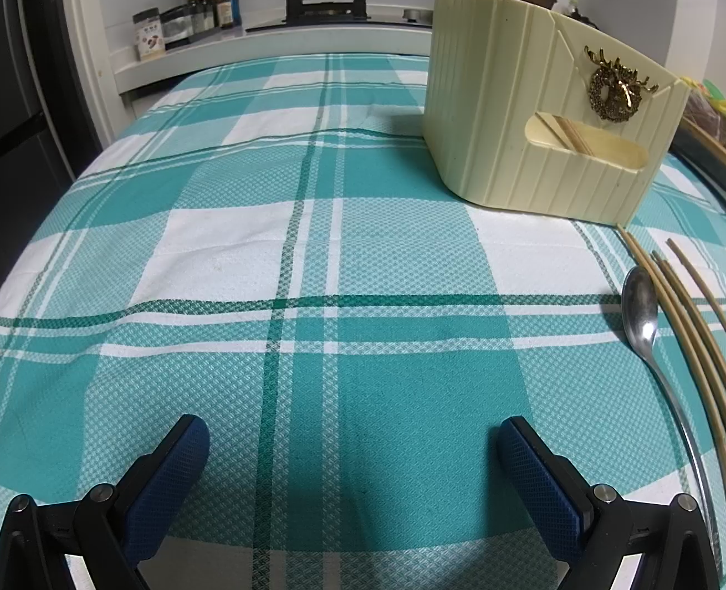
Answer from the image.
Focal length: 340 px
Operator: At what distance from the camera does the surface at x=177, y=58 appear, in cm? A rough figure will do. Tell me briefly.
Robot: About 43 cm.
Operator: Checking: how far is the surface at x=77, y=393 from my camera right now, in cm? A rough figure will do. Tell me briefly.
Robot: I'd say 10 cm.
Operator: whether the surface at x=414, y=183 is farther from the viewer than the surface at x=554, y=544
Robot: yes
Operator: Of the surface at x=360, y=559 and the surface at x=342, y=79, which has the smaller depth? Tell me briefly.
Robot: Should be the surface at x=360, y=559.
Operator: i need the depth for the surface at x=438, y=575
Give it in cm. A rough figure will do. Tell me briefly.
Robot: Close to 8 cm.
